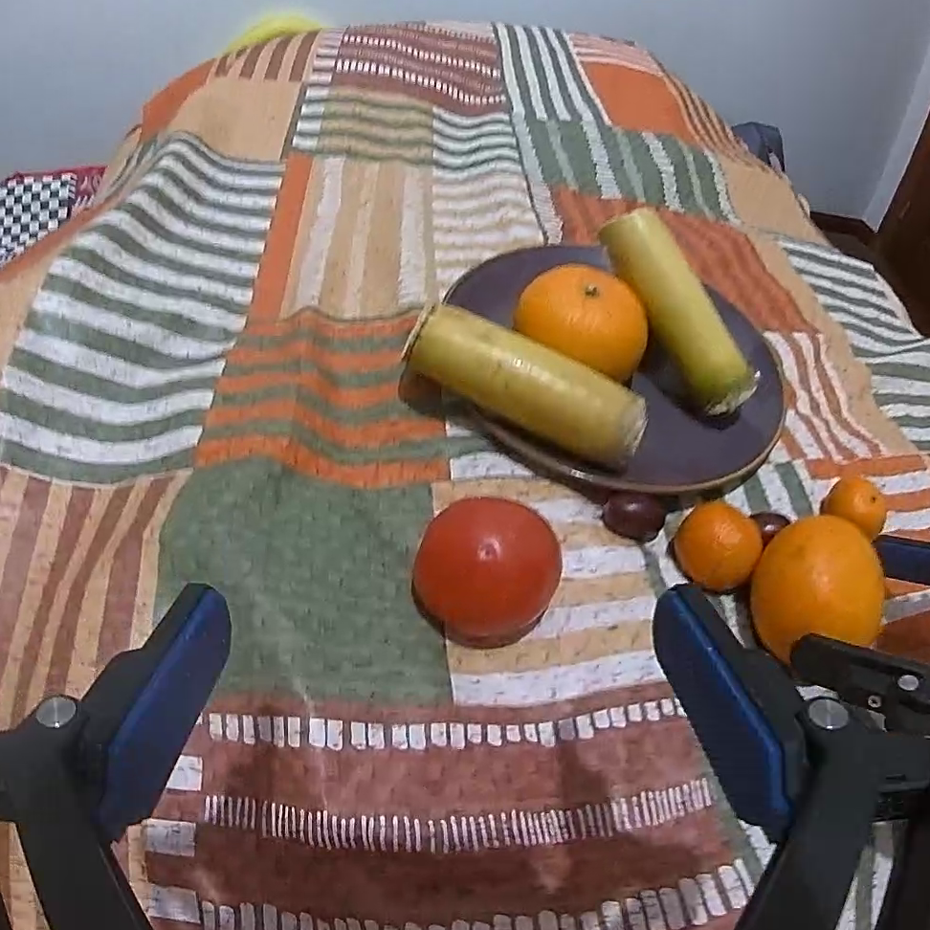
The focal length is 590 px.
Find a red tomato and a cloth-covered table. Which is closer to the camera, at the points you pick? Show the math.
Red tomato: pixel (486, 570), depth ≈ 18.5 cm
Cloth-covered table: pixel (299, 819), depth ≈ 14.9 cm
Comparison: 14.9 < 18.5
Answer: cloth-covered table
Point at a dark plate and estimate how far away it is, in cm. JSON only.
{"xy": [720, 427], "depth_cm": 28.2}
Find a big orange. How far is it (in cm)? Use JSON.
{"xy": [816, 589], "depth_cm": 17.6}
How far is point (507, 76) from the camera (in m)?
0.56
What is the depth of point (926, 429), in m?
0.31
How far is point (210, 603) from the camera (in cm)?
10.3
